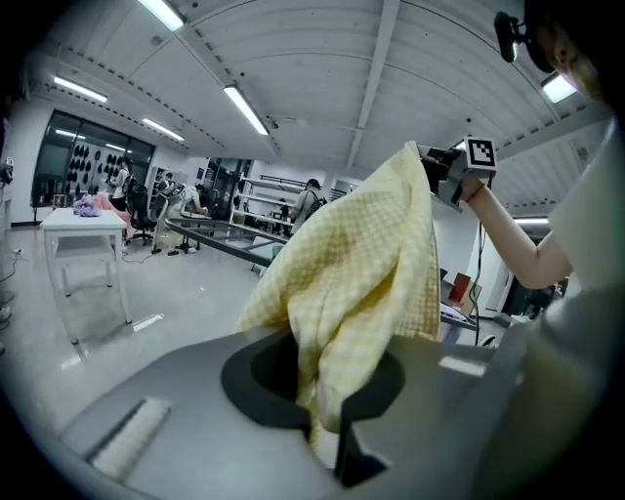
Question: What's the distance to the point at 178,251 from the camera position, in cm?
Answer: 233.3 centimetres.

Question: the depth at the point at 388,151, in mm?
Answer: 2392 millimetres.

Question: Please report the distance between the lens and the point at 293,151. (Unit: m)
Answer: 3.521 metres.

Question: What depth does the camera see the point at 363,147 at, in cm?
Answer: 256.9 centimetres.

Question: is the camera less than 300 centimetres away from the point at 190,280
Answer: Yes.

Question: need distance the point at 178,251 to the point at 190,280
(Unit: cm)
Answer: 120.1 centimetres.

